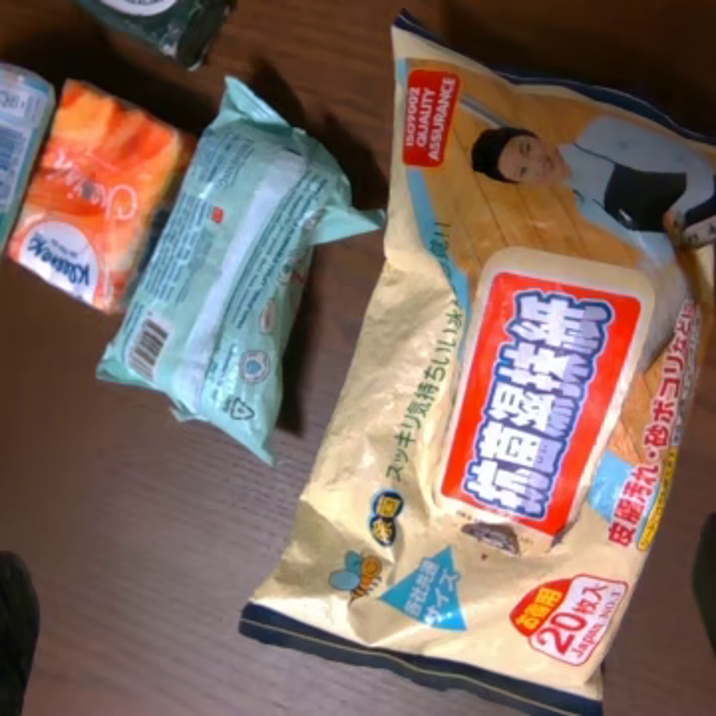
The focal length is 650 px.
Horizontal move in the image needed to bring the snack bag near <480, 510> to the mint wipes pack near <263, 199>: left.
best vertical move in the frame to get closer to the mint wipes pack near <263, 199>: up
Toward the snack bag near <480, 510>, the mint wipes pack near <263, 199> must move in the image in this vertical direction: down.
